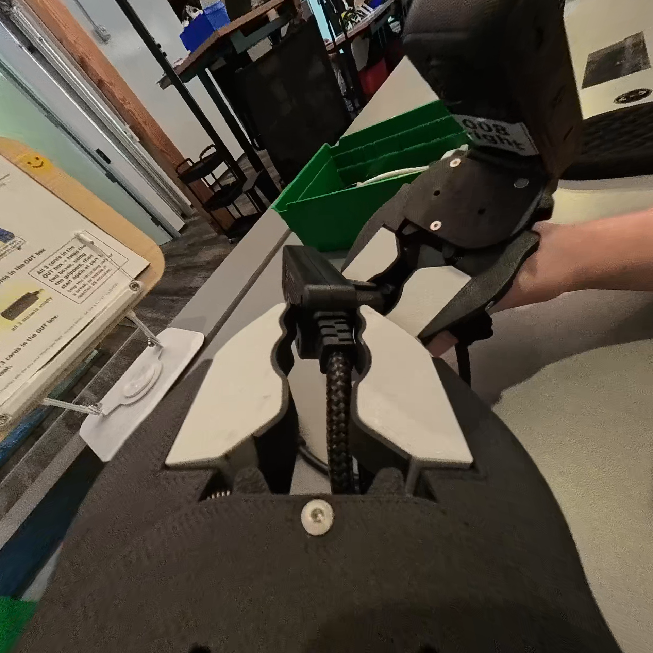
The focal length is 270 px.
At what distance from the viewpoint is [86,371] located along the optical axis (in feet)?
8.03

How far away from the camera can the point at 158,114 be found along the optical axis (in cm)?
399.9

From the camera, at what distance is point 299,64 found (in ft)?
4.14

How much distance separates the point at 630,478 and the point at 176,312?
2665 millimetres

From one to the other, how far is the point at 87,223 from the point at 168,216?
4.16 m

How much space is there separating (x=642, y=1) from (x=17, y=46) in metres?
4.65

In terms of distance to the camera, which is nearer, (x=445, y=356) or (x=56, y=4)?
(x=445, y=356)

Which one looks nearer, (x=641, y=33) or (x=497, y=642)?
(x=497, y=642)

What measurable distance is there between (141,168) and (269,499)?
5177mm

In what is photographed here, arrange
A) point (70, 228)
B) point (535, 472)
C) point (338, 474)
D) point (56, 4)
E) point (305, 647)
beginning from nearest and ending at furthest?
point (305, 647) < point (535, 472) < point (338, 474) < point (70, 228) < point (56, 4)

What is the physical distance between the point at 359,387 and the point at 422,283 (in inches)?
3.65

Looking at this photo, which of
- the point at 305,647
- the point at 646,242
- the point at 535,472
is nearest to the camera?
the point at 305,647

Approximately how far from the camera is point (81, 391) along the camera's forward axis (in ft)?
7.39

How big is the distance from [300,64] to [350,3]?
10.897 ft

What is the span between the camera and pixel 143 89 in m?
3.85

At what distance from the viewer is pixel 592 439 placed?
0.18 metres

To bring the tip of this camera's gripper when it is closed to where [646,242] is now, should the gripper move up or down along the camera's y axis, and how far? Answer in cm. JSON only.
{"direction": "up", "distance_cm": 4.0}

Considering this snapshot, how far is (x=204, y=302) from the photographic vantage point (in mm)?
571

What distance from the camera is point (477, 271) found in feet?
0.46

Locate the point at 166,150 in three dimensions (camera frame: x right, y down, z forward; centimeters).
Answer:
(-143.7, -158.1, 246.6)

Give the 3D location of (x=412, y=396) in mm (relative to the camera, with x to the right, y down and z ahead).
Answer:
(25, 20, 79)

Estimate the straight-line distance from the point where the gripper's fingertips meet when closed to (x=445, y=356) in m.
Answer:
0.17

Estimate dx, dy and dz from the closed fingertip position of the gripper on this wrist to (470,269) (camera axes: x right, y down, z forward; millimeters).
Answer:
(74, -21, -3)

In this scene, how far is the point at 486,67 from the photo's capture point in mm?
88

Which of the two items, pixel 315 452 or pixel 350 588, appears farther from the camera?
pixel 315 452

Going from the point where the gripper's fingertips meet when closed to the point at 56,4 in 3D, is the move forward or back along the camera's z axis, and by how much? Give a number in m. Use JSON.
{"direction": "forward", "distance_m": 1.718}

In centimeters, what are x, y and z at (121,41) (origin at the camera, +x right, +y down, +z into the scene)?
(-273.3, -380.5, 365.9)
